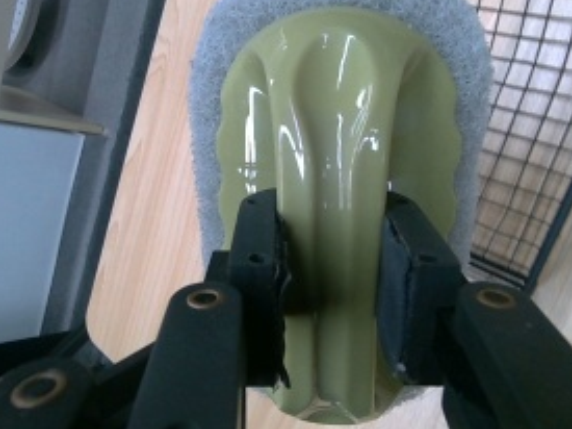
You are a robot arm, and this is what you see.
Where along the depth axis is the green handle near (327, 192), counting from the camera?
9.1 centimetres
Where along the depth axis is the spot at pixel (227, 134), counting from the camera?
11.8 centimetres
Where along the depth axis is the spot at pixel (78, 311), counting from the camera?
155.5 centimetres
Where along the depth axis is the spot at pixel (273, 319), counting from the camera?
7.9 centimetres
Where along the depth axis is the spot at pixel (298, 115), counting from the camera?
8.9 centimetres
Where along the depth axis is the spot at pixel (179, 200), counting from the camera?
39.7 centimetres
Depth reading at the spot at pixel (121, 140)?
140.3 centimetres
Find the depth of the spot at pixel (157, 228).
41.6 centimetres
